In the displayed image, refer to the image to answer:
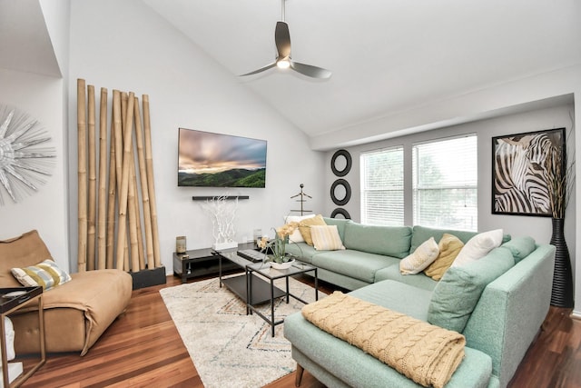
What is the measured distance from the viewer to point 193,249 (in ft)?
13.8

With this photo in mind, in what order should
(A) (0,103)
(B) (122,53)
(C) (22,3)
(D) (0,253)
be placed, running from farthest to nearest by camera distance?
(B) (122,53) → (A) (0,103) → (D) (0,253) → (C) (22,3)

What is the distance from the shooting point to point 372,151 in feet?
16.2

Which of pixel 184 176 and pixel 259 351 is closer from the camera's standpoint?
pixel 259 351

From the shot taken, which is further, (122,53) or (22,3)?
(122,53)

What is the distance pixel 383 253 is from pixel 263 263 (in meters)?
1.52

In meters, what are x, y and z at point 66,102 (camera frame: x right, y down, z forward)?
(-2.65, -1.09, 3.13)

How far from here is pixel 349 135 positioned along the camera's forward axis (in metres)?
4.84

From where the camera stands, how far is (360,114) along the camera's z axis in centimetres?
441

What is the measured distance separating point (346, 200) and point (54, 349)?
4.63 meters

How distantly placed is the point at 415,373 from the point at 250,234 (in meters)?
3.88

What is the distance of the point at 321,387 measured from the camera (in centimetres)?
170

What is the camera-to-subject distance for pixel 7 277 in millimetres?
2014

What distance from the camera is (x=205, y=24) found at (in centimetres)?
378

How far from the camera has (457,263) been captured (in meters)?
2.14

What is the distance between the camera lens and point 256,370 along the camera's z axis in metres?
1.85

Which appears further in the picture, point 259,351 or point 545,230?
point 545,230

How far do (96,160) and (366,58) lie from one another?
3.70 meters

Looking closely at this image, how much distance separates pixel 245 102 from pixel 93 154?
8.20 ft

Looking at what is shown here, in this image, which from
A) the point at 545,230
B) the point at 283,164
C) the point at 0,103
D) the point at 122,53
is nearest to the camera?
the point at 0,103

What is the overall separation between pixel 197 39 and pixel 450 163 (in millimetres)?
4297

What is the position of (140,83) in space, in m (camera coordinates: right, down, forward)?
(-2.14, -1.58, 3.77)

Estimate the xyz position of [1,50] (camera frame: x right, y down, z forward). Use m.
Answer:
(-2.40, -1.19, 2.20)
